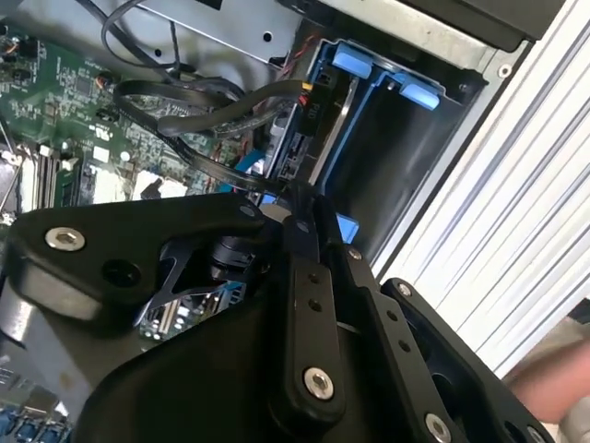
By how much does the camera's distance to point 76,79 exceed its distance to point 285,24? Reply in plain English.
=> 101 mm, approximately.
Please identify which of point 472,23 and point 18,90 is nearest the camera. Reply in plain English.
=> Looks like point 472,23.
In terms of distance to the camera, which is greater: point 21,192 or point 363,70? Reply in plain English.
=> My answer is point 21,192.
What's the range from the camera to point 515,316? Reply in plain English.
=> Estimated at 402 mm.
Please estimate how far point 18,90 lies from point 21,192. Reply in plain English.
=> Somewhere around 97 mm.
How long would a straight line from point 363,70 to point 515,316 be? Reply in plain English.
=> I'd say 374 mm.
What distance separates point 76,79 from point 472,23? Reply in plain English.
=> Estimated: 299 mm.
